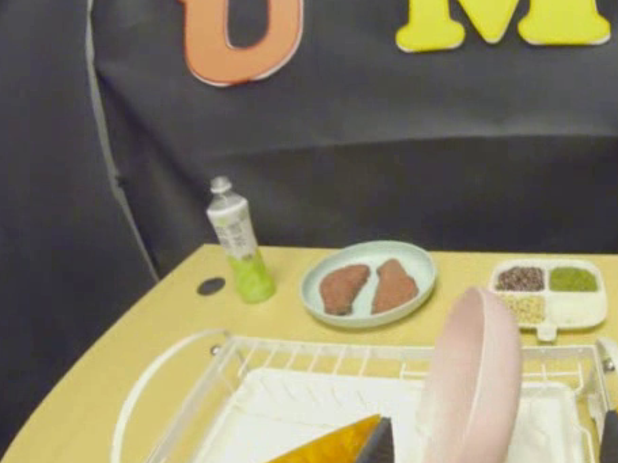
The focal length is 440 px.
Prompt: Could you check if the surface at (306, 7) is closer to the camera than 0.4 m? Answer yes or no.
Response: No

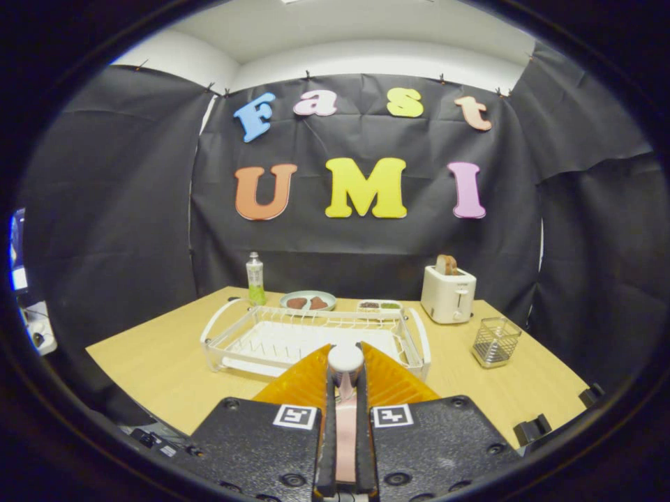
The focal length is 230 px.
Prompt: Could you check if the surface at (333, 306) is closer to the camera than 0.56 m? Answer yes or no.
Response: No

